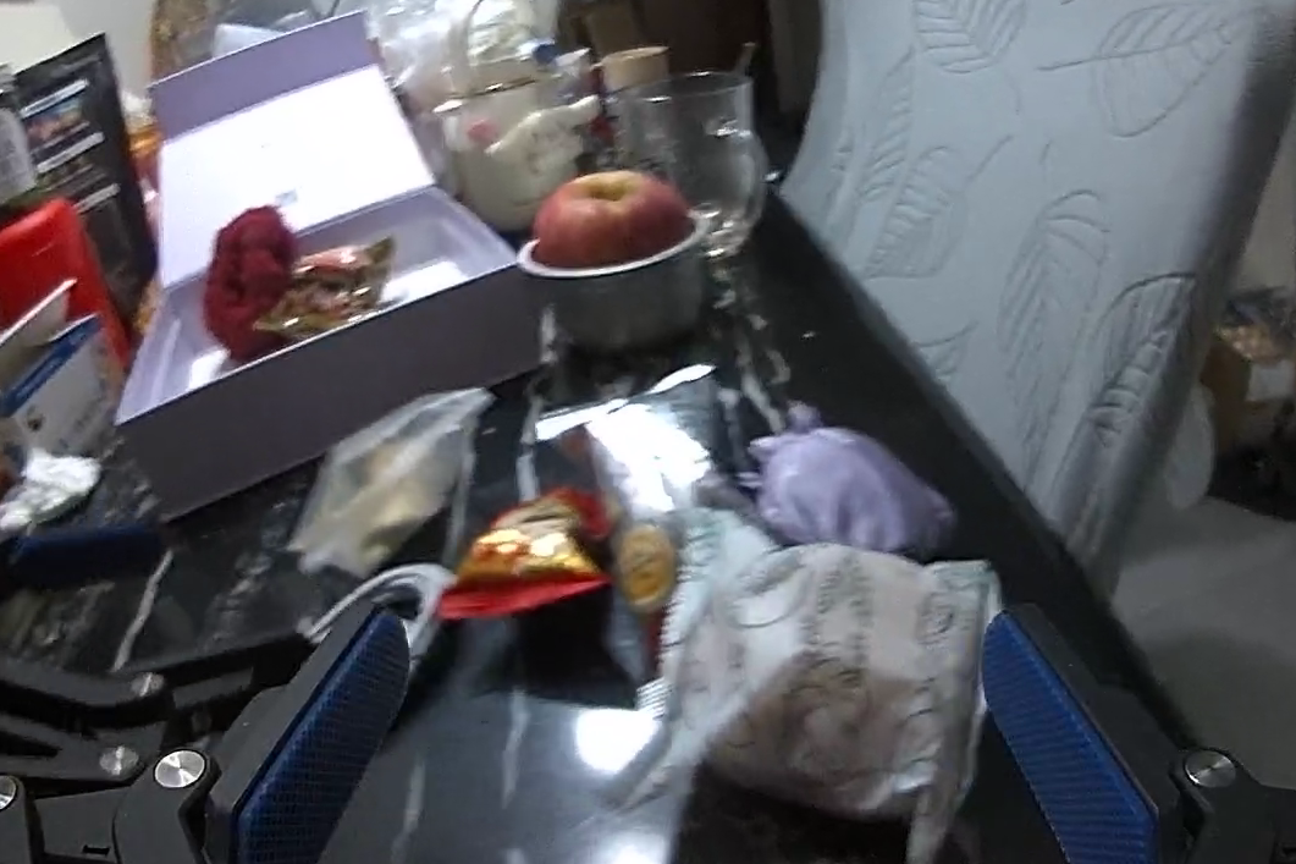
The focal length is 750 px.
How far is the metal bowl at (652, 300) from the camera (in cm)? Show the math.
Real span ≈ 8.0 cm
Edges: (543, 301), (705, 279)
Apparent span = sqrt((705 - 543)^2 + (301 - 279)^2) = 163 px
Distance = focal length * real span / apparent span = 750 * 8.0 / 163 = 36.8 cm
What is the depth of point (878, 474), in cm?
21.8
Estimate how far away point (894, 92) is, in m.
0.55
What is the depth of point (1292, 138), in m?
1.11
